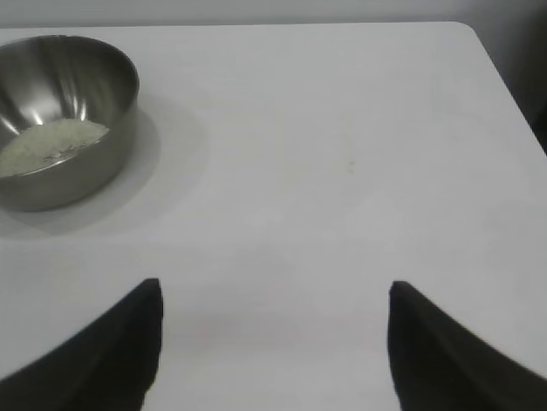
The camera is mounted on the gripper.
Input: Is the point at (367,282) or is the point at (149,150) the farther one from the camera?
Output: point at (149,150)
Input: please estimate depth for the point at (275,186)
Report lengths in millimeters. Number only.
Output: 421
Input: Estimate depth: the point at (25,176). Report lengths in millimeters. Number only.
Output: 346
Input: The point at (149,150) to the point at (367,282), how far? Report lengths in millimeters. Number only.
Output: 253
Input: Depth check: which is nearer the camera, the point at (81,160) or the point at (469,142)?
Output: point at (81,160)
Input: What is the distance between the camera and the point at (204,217)? Report lengths in millimeters. Number only.
Output: 399
